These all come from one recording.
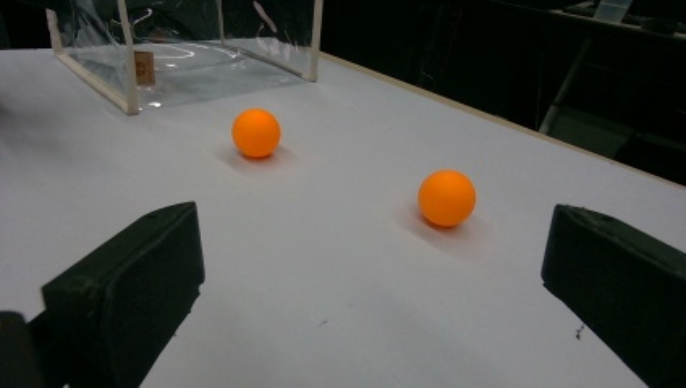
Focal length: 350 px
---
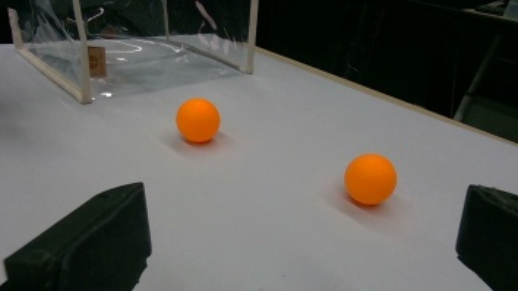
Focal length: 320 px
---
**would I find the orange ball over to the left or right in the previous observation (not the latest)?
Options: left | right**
right

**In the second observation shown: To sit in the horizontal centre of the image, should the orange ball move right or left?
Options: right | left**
left

